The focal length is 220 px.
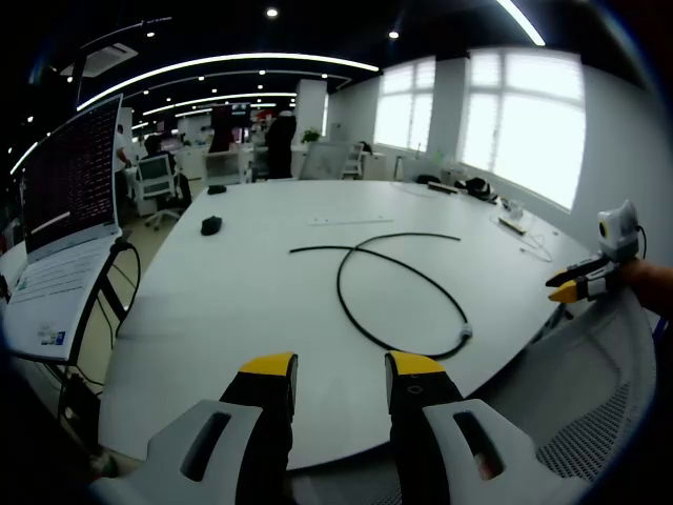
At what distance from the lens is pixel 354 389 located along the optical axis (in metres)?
0.210

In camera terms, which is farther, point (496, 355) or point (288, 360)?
point (496, 355)

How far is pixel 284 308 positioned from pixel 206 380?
0.462 feet

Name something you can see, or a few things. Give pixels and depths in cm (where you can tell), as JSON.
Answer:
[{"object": "cable", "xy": [340, 279]}, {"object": "bench", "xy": [210, 316], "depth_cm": 25.3}, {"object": "small pale gland", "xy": [465, 335], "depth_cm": 27.2}]

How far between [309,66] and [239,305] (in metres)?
4.927

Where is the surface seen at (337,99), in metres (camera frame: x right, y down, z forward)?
(-0.094, -4.006, 4.773)

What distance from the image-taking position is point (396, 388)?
7.8cm

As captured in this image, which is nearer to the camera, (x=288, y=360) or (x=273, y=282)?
(x=288, y=360)

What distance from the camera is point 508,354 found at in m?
0.245

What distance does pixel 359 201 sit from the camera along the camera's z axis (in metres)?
0.553

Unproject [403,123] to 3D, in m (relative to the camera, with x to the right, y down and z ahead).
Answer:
(1.067, -2.220, 3.223)

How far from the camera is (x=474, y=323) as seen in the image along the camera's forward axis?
0.293 meters

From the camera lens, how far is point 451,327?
0.285 m

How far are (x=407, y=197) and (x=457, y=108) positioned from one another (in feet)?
8.520

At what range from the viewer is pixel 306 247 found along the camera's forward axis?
0.387 metres

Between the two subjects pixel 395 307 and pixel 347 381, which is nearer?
pixel 347 381

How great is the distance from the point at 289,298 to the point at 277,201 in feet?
0.963

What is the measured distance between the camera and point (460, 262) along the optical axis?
16.14 inches
